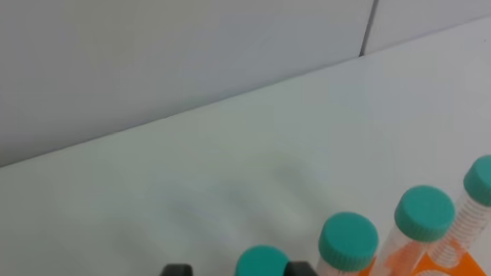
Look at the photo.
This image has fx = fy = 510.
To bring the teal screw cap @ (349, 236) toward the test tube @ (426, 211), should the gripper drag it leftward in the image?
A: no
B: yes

A

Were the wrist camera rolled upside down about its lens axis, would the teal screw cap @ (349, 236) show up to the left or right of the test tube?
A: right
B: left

A

